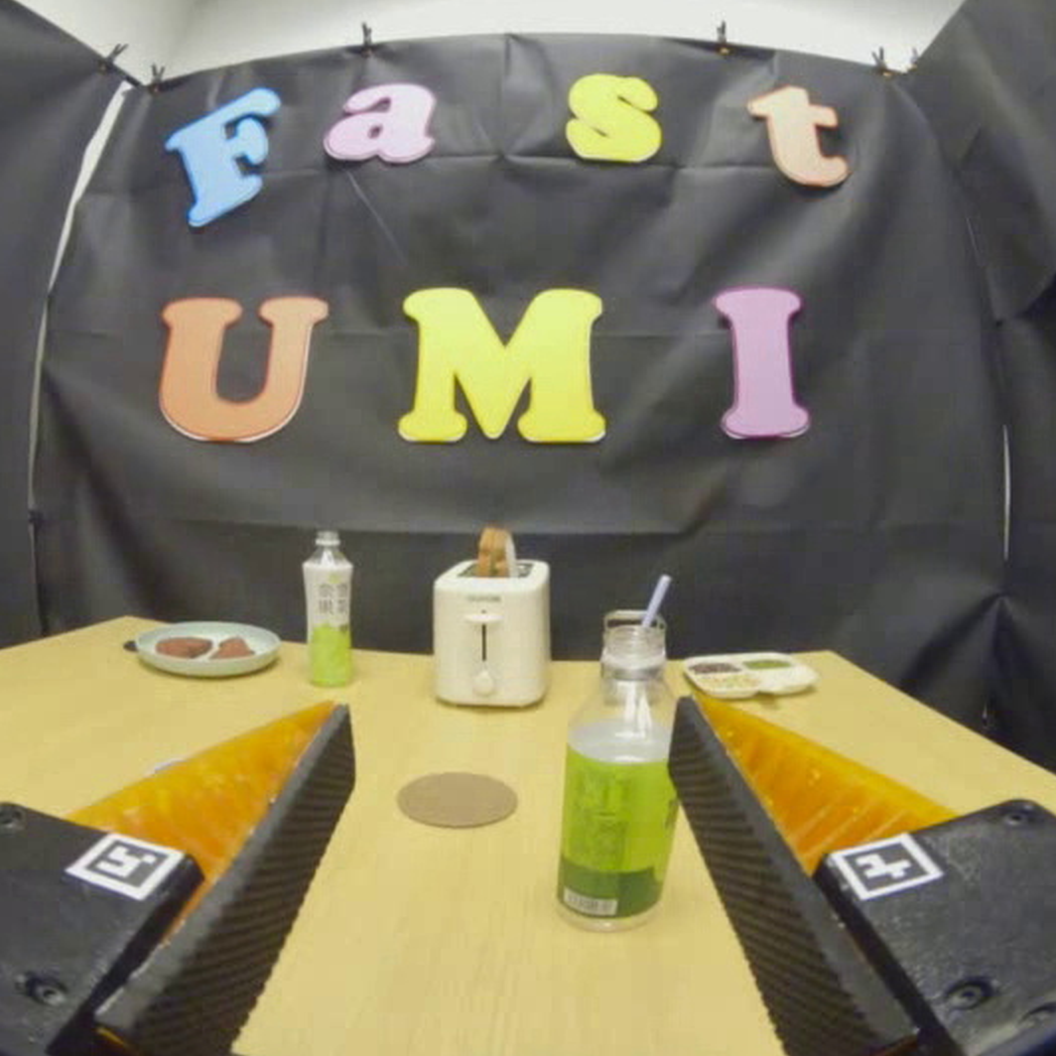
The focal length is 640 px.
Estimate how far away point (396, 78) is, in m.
1.119
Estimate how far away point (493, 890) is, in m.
0.293
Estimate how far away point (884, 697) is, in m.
0.595
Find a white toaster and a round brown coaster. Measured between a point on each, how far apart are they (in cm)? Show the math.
White toaster: pixel (491, 612), depth ≈ 66.1 cm
Round brown coaster: pixel (455, 800), depth ≈ 41.4 cm
Offset in the image plane ≈ 10.9 cm
Depth offset = 66.1 - 41.4 = 24.7 cm
Total distance = sqrt(offset in the image plane^2 + depth offset^2) = sqrt(10.9^2 + 24.7^2) = 27.0 cm
